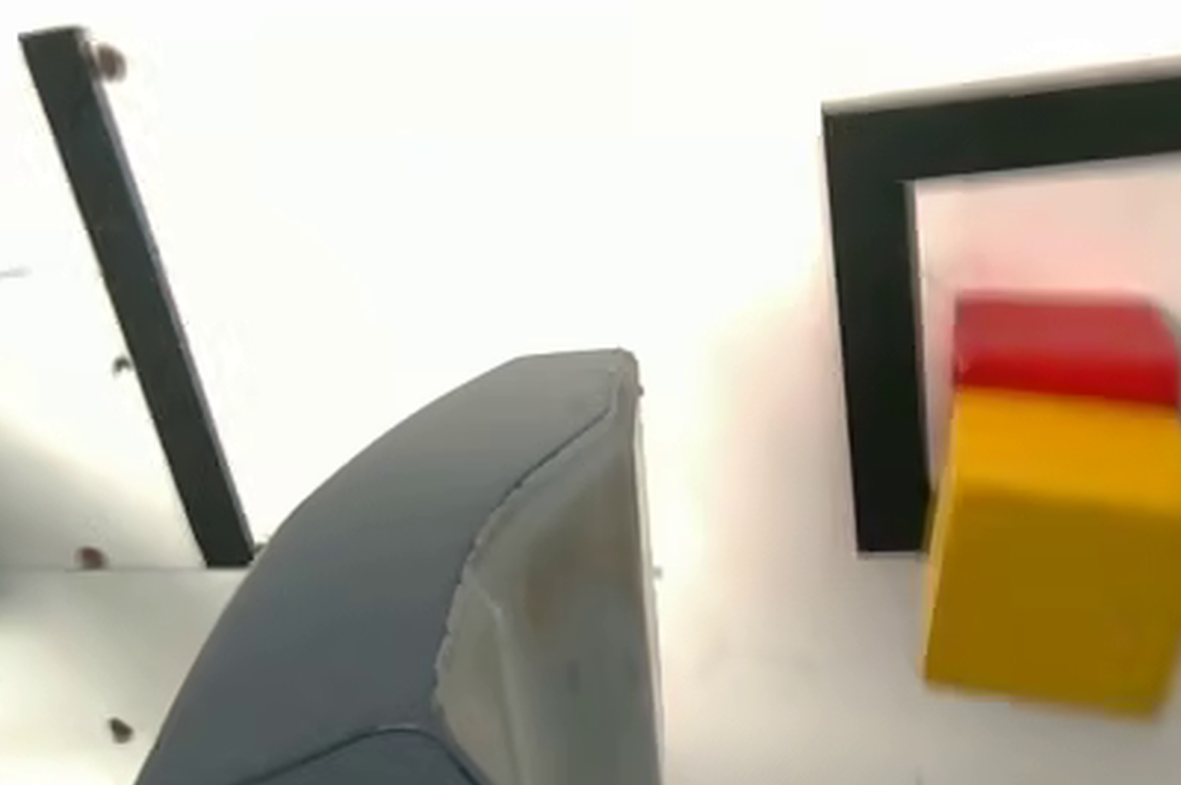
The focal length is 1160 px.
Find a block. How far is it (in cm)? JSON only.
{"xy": [1076, 517], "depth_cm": 18.6}
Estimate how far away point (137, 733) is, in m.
0.378
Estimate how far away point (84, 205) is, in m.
0.295
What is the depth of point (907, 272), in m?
0.251
